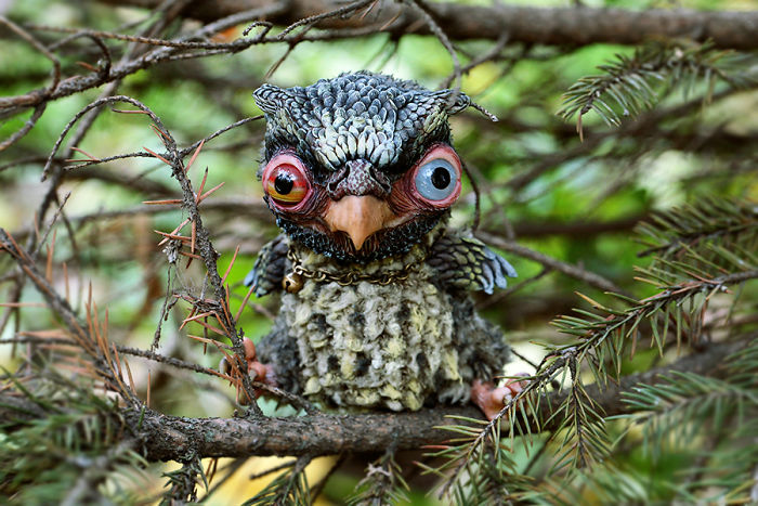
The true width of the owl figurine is 96 mm.
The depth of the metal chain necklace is 382 mm.
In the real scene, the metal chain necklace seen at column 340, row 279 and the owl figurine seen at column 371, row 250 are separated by 23 mm, point to point.
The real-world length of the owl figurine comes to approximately 144 mm.
